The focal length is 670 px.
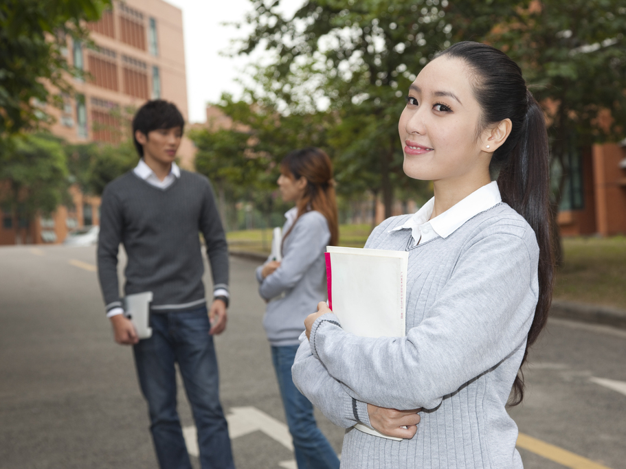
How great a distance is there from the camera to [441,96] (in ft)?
5.10

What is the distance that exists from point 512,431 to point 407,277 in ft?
1.43

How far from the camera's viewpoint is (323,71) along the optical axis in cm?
2036

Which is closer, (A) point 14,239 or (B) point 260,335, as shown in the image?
(B) point 260,335

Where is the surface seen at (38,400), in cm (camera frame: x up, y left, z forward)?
(-138, 228, 558)

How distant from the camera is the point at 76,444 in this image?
4418mm

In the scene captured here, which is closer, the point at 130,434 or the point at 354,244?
the point at 130,434

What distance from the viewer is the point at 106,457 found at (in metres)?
4.15

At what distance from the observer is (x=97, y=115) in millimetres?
65305

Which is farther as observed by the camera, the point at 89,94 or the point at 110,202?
the point at 89,94

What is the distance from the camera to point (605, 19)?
10.5 m

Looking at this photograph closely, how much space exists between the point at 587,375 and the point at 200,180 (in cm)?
407

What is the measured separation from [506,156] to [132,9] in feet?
244

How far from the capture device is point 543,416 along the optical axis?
188 inches

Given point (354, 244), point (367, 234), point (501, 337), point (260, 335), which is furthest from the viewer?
point (367, 234)

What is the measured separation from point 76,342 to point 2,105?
360cm

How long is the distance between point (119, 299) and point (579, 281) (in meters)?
9.60

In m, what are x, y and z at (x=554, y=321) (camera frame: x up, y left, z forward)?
(-1.17, -3.24, 8.87)

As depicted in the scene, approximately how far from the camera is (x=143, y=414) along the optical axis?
200 inches

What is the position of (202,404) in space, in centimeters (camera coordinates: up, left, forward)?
(-87, 57, 342)

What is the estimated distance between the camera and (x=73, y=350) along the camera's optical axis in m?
7.65

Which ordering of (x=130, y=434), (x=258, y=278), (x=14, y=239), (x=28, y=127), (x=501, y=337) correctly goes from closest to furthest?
(x=501, y=337), (x=258, y=278), (x=130, y=434), (x=28, y=127), (x=14, y=239)

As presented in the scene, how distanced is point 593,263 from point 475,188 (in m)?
13.3
